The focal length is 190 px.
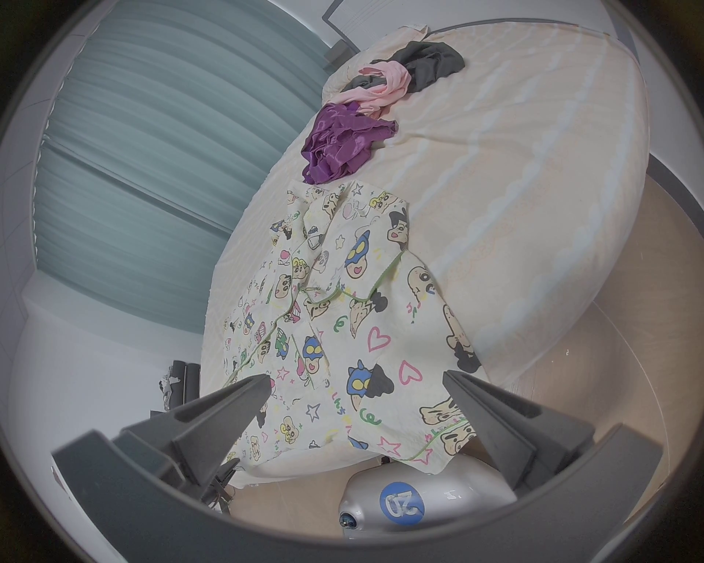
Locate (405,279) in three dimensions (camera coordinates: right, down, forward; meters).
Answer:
(0.052, -0.002, 0.178)

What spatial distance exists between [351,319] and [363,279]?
0.044m

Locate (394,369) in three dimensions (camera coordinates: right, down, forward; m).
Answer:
(0.039, 0.078, 0.158)

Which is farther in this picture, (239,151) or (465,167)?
(239,151)

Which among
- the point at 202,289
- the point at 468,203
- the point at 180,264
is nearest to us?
the point at 468,203

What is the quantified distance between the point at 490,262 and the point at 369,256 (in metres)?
0.118

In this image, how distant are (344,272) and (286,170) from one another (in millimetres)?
786

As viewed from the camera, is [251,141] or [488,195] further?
[251,141]

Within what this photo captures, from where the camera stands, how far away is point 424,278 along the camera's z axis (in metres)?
0.165

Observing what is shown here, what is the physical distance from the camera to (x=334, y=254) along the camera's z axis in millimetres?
288

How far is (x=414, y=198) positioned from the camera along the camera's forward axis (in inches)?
8.55

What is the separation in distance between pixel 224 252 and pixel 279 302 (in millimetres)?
1205

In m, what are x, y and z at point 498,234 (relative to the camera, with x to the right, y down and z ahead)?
(0.129, -0.041, 0.138)

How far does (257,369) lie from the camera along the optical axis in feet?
1.064

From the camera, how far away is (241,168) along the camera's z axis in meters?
1.232

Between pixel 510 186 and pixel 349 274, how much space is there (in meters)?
0.194

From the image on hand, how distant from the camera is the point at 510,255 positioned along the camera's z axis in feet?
0.421

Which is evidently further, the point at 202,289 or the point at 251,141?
the point at 202,289

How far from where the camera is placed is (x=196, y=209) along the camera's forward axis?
1.259 m

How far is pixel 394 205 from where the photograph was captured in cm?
22.8

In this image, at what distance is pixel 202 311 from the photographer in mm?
1867

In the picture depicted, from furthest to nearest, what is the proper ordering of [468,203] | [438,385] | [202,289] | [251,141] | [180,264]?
1. [202,289]
2. [180,264]
3. [251,141]
4. [468,203]
5. [438,385]

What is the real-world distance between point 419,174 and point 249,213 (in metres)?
1.090
